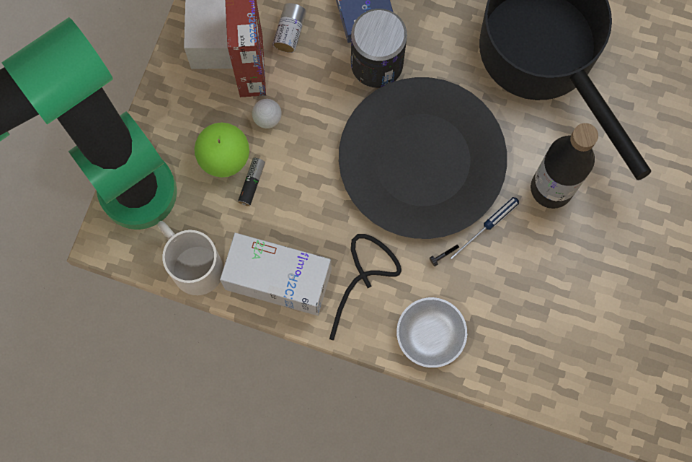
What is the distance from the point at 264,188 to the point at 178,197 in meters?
0.12

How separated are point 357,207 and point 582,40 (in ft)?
1.32

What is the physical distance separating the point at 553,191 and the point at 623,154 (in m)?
0.10

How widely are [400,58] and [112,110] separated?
0.42 m

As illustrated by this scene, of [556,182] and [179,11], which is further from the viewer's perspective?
[179,11]

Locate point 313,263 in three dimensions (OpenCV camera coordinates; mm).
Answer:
(-42, 41, 1523)

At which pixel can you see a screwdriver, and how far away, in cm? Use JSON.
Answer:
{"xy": [494, 219], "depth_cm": 159.8}

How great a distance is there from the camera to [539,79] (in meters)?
1.57

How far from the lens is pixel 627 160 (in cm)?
151.1

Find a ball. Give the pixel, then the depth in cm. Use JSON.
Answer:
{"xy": [267, 113], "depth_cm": 160.5}

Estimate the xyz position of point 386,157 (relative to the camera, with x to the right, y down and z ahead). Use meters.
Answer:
(0.056, -0.102, 1.628)

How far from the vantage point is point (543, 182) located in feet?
5.06

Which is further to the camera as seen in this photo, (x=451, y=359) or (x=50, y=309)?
(x=50, y=309)

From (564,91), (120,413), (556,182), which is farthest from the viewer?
(120,413)

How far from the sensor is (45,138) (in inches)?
97.39

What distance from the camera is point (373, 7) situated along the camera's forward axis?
1.65 meters

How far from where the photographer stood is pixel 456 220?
159.6 cm

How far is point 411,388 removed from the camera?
235.3 centimetres

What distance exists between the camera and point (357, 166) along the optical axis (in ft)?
5.30
